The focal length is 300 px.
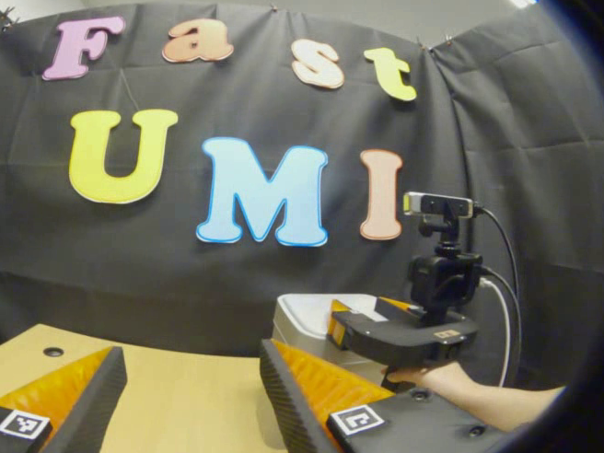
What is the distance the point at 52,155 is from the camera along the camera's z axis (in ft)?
2.17

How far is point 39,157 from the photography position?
64.0 cm

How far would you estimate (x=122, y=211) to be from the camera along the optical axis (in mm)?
748

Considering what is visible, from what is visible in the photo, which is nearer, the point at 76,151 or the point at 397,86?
the point at 76,151

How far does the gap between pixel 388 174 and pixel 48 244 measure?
1.22 meters

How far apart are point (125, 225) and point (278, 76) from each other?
0.79m

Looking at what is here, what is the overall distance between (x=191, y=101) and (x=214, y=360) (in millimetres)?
940

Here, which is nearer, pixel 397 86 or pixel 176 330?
pixel 176 330

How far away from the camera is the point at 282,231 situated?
0.91m

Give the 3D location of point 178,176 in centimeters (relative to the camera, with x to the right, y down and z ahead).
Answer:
(-36.4, -17.4, 81.2)

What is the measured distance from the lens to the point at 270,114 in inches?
36.66

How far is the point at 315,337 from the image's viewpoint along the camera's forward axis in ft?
1.27

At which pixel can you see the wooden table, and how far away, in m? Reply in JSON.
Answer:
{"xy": [171, 431], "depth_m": 0.400}

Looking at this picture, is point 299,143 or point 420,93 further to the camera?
point 420,93

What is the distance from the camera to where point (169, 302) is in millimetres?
790

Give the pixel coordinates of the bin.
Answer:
(304, 319)

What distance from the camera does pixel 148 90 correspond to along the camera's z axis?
78.5 cm

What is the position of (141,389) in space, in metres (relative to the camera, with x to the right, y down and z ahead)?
(-0.328, 0.449, 0.518)

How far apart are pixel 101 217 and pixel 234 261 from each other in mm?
435
